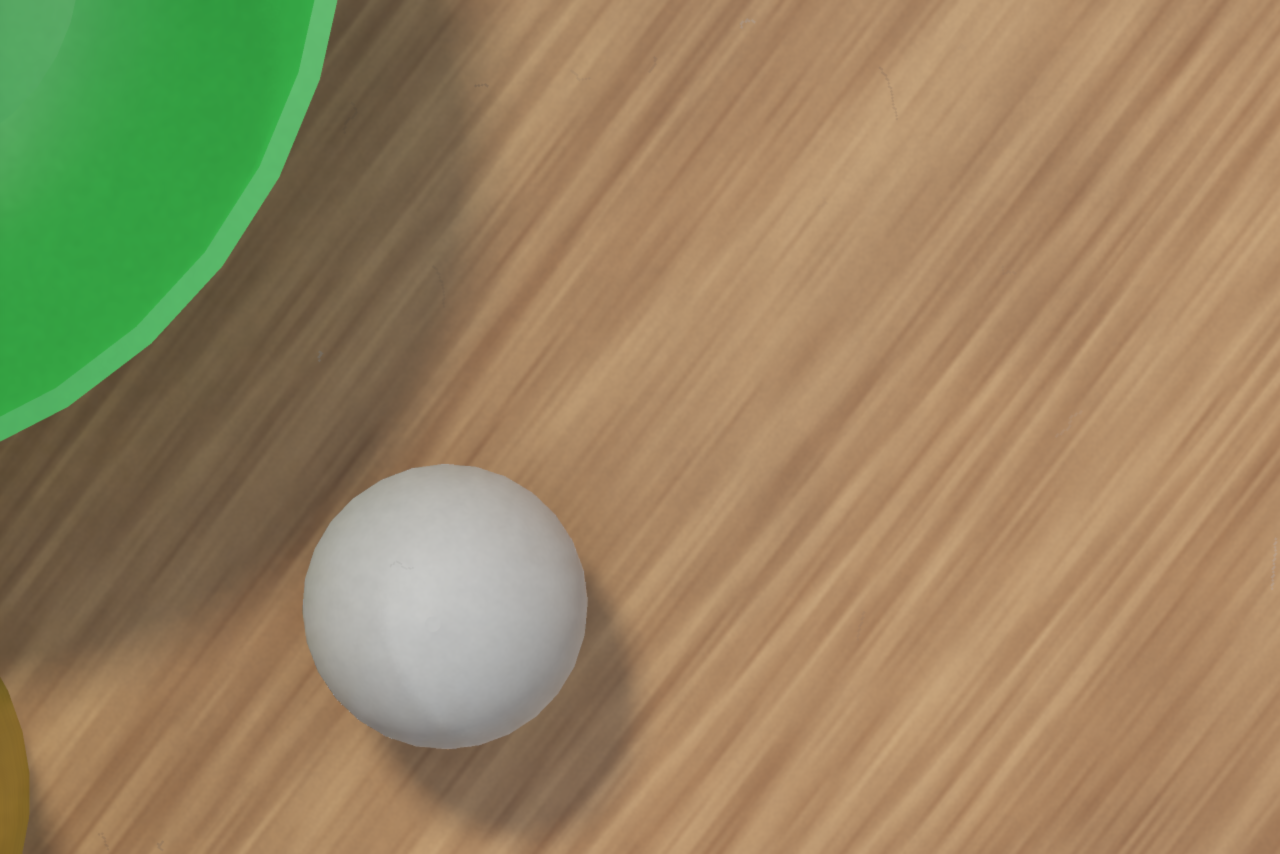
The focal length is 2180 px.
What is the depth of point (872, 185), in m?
0.348
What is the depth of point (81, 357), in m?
0.305
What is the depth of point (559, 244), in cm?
34.8
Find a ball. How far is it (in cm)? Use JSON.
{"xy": [445, 606], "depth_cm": 30.7}
